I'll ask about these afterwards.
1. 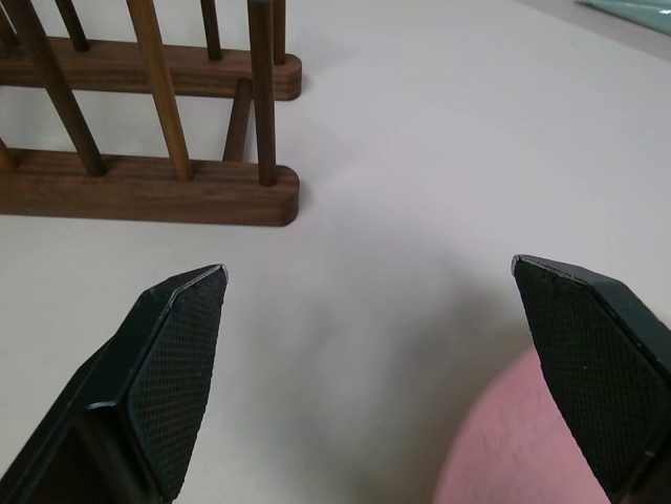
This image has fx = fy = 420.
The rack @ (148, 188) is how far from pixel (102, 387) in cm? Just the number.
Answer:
14.1
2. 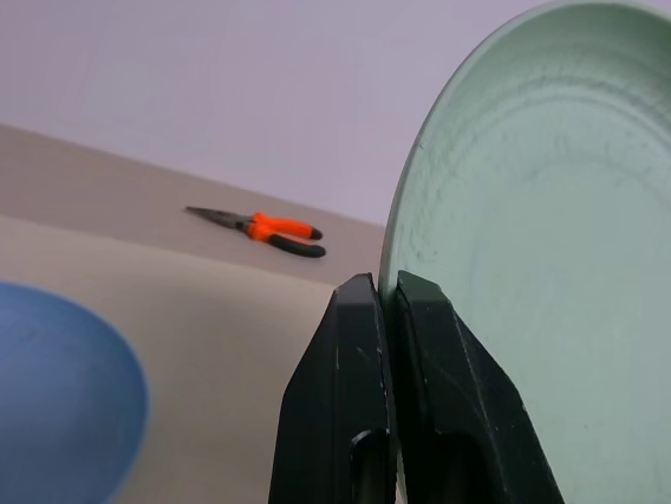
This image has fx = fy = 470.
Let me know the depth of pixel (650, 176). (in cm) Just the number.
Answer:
16.5
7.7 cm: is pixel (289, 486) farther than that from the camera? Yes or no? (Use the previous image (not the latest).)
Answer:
yes
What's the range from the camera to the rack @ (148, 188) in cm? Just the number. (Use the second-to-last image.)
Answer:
18.2
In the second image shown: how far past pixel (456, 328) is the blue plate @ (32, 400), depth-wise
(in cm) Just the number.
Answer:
17.4
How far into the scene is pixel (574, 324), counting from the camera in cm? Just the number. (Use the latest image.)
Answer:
13.9
